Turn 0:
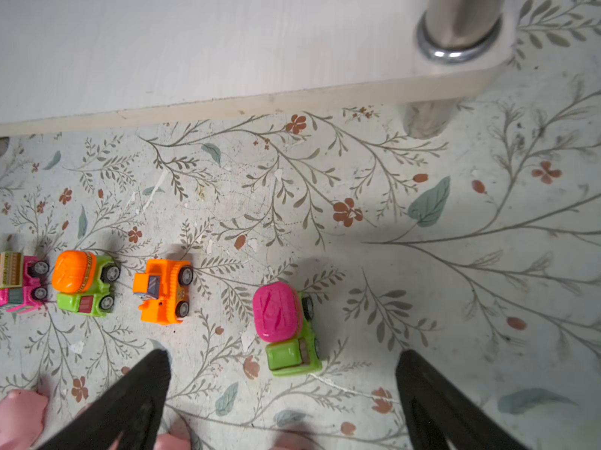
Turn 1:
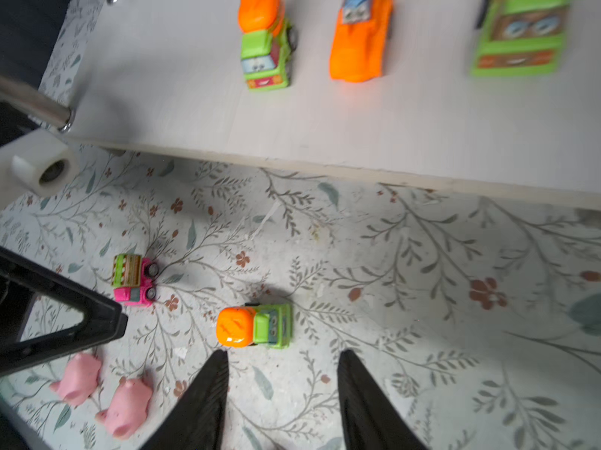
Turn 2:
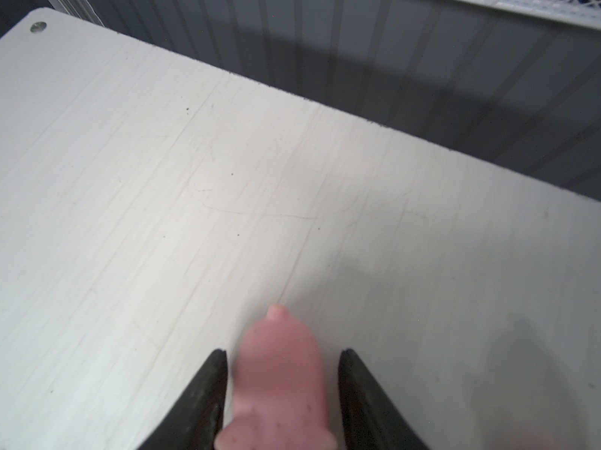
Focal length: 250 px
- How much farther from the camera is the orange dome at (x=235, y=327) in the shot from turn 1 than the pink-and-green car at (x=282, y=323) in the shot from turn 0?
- 44 mm
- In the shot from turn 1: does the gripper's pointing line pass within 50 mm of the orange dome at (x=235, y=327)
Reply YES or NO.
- NO
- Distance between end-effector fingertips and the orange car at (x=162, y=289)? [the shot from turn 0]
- about 118 mm
